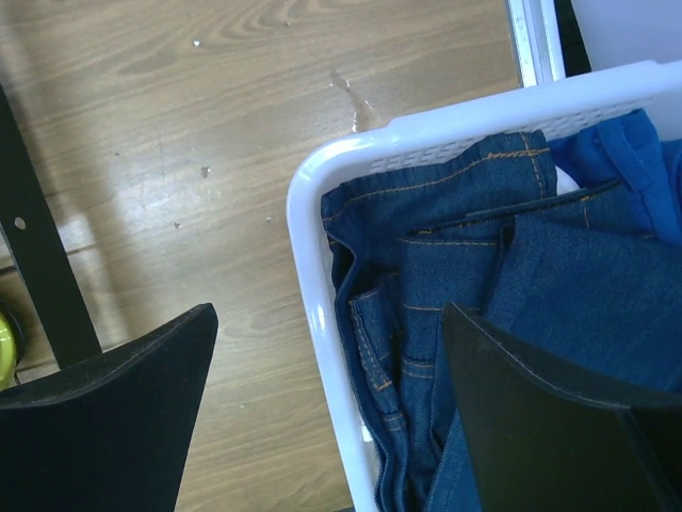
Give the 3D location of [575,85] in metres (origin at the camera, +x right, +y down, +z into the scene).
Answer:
(0.119, -0.088, 0.212)

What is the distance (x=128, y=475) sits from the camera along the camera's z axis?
9.0cm

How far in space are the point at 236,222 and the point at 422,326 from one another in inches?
6.62

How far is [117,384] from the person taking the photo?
0.09 m

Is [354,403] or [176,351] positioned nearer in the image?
[176,351]

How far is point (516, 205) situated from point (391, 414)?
140 mm

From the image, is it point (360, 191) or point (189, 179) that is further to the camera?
point (189, 179)

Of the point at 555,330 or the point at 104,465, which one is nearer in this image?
the point at 104,465

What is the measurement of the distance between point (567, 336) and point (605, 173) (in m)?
0.10

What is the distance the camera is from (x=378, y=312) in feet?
0.80

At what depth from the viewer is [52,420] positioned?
6.7 centimetres

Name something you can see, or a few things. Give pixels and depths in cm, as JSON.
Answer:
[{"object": "jeans", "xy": [458, 268], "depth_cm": 22.9}]

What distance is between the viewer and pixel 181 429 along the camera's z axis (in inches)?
4.65

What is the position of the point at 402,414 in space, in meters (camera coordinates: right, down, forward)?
(0.035, 0.094, 0.252)

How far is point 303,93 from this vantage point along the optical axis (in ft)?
1.01

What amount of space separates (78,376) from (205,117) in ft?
0.86

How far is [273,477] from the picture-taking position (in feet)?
1.21

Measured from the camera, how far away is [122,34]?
0.973ft
